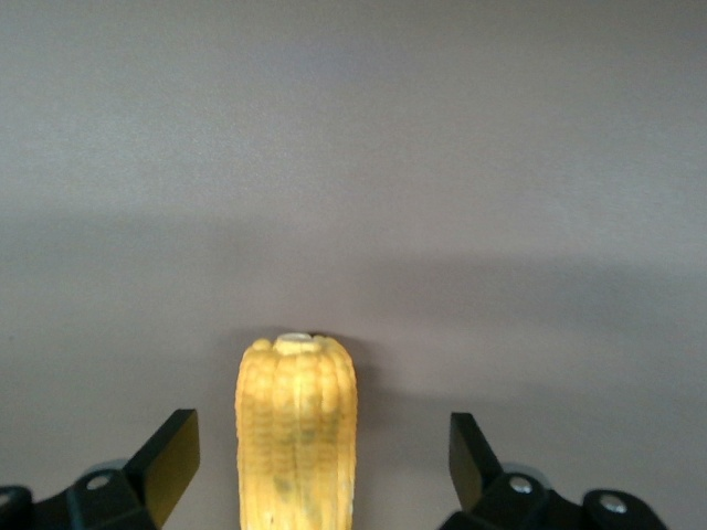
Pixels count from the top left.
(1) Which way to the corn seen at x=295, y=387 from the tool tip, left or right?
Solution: Left.
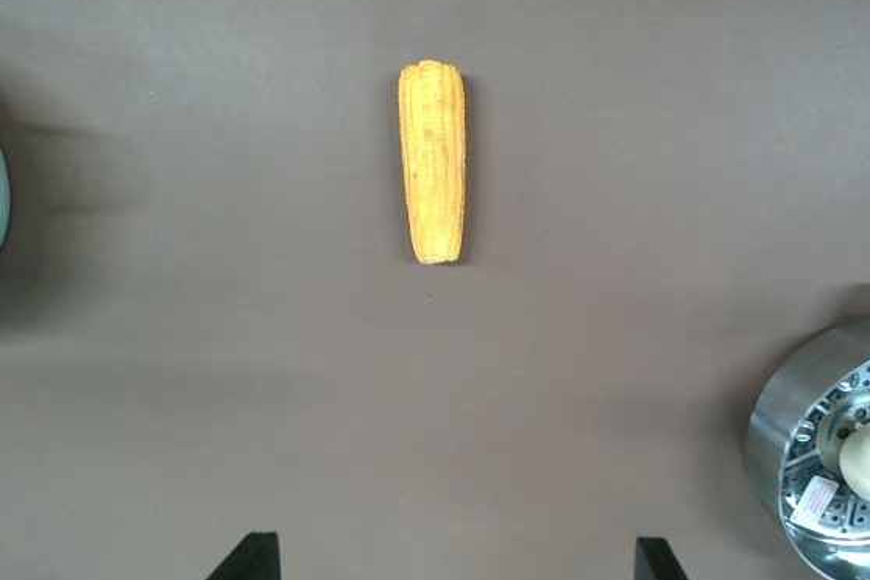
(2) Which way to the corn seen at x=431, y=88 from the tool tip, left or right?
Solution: Left.
